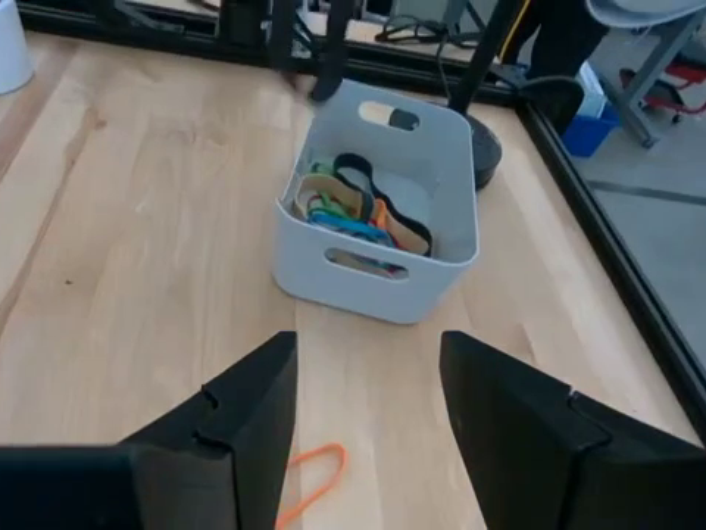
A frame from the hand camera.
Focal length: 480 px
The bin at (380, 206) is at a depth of 41.3cm.
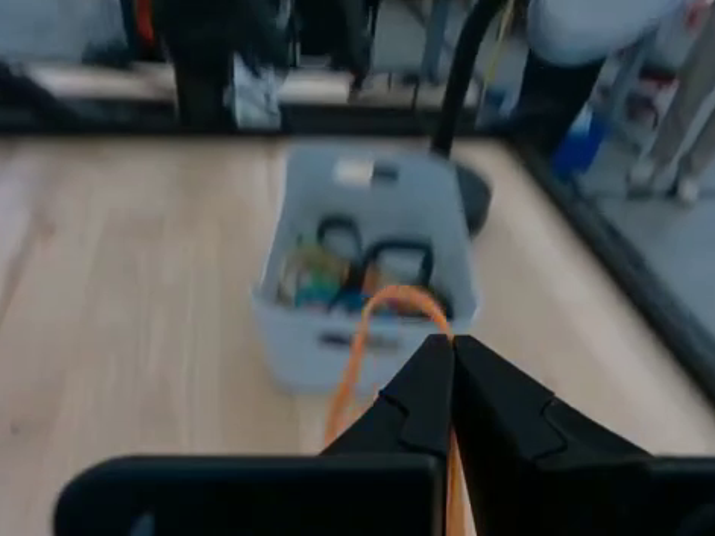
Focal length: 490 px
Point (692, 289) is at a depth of 179.5cm.
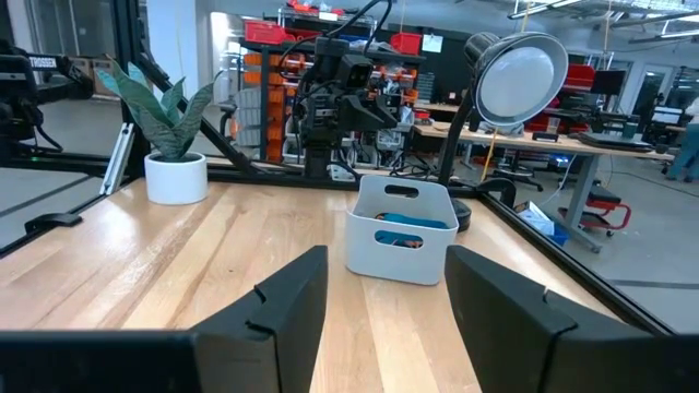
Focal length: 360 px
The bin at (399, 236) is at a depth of 43.2cm.
